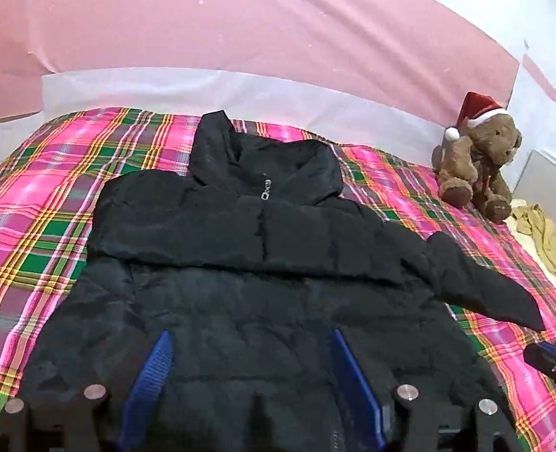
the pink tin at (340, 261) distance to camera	No pink tin visible
